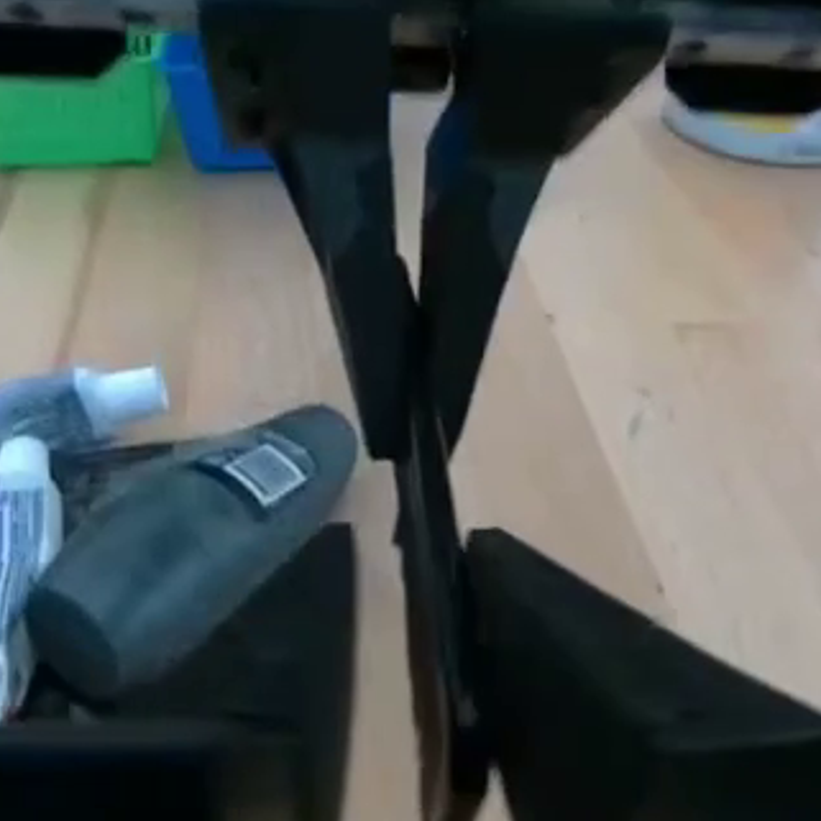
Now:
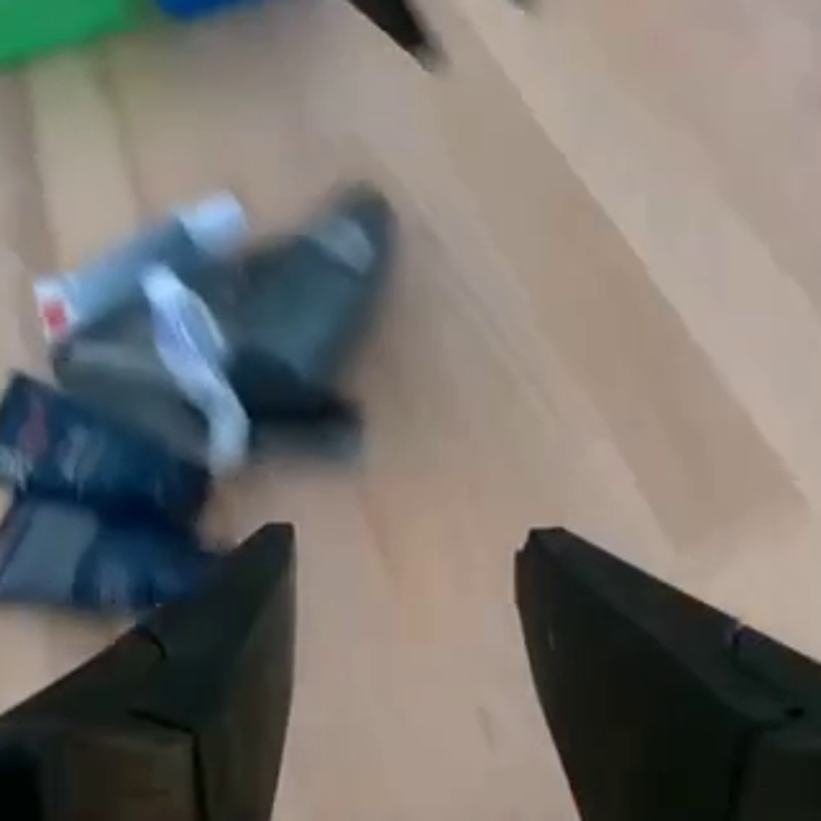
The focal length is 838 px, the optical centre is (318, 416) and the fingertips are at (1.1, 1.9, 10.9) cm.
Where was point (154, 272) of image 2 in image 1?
[21, 439]
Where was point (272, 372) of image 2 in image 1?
[85, 634]
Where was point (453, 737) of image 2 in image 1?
out of view
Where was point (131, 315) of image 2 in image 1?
out of view
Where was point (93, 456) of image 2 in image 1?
out of view
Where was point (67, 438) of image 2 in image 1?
out of view
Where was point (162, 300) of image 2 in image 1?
[7, 481]
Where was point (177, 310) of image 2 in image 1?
[16, 504]
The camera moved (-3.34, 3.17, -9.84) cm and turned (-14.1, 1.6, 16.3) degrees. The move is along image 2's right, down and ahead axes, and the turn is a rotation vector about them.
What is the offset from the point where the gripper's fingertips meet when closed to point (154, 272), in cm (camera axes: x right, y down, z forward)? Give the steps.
Same point in image 1: (21, 439)
Lens distortion: small
With the camera's turn undone = (21, 439) rotated by (14.1, -1.6, -16.3) degrees = (-20, 321)
Disparity in x = -20 - 154 = -174 px
Pixels from centre = -20 - 318 = -338 px
Depth = (focal length · move right - pixels from centre · move ahead) / disparity = (838 · (-3.34) - (-338) · (-9.84)) / (-174) = (-2798.92 - 3325.92) / (-174) = -6124.84 / (-174) = 35.2 cm
Right of the camera = (x - centre x) · depth / focal length = (154 - 318) · 35.2 / 838 = -6.9 cm
Down from the camera = (y - centre y) · depth / focal length = (272 - 416) · 35.2 / 838 = -6.0 cm
From the fingertips = (right, down, depth) - fingertips = (-6.9, -6.0, 35.2) - (1.1, 1.9, 10.9) = (-8.0, -7.9, 24.3) cm
Between the fingers? no
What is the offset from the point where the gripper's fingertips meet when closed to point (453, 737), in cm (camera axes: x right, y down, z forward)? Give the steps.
Same point in image 1: out of view, so can't triangulate
Estimated depth ≈ 25.0 cm
Right of the camera = (x - centre x) · depth / focal length = (453 - 318) · 25.0 / 838 = 4.0 cm
Down from the camera = (y - centre y) · depth / focal length = (737 - 416) · 25.0 / 838 = 9.6 cm
From the fingertips = (right, down, depth) - fingertips = (4.0, 9.6, 25.0) - (1.1, 1.9, 10.9) = (2.9, 7.7, 14.1) cm
Between the fingers? no
